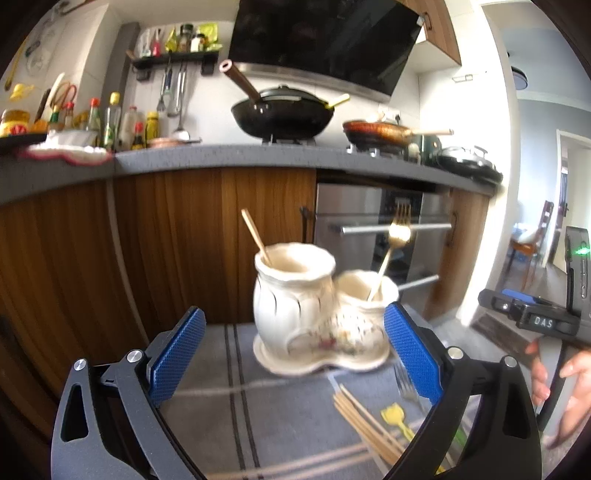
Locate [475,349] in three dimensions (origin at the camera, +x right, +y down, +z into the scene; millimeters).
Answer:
(956, 563, 825)

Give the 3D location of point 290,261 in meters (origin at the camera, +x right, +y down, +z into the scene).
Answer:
(-0.007, 0.021, 0.268)

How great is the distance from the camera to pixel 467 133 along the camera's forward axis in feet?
2.91

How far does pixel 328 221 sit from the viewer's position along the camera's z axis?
563mm

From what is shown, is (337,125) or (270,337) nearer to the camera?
(270,337)

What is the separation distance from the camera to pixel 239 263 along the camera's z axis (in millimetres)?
517

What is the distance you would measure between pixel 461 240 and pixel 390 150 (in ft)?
1.70

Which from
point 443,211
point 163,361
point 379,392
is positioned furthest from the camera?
point 443,211

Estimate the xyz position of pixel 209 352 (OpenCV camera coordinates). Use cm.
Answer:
(-12.3, 15.5, 28.2)

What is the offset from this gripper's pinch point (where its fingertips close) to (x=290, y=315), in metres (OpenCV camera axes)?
(-0.005, 0.035, 0.083)

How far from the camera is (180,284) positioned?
482 millimetres

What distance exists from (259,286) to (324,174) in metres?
0.42

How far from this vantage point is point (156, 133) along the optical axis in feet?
2.43

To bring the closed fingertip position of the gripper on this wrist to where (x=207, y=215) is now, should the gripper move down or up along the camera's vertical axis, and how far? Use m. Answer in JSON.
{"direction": "up", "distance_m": 0.095}

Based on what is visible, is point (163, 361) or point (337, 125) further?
point (337, 125)

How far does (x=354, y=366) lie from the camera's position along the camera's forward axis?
0.819ft

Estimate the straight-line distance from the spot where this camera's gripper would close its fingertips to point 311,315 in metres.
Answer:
0.09

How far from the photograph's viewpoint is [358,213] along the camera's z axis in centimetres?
58.8

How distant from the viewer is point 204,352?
280 mm

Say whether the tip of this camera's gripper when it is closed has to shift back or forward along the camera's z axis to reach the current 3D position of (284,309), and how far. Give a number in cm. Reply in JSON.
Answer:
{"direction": "forward", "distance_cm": 8.3}

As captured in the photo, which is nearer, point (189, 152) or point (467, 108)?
point (189, 152)

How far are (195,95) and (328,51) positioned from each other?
64.3 cm

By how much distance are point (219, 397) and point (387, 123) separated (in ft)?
3.16

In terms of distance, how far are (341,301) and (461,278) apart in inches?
42.65

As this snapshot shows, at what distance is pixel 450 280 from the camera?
89.8cm

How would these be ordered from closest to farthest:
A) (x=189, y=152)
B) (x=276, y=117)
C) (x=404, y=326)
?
(x=404, y=326)
(x=189, y=152)
(x=276, y=117)

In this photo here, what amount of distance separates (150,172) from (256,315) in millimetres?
368
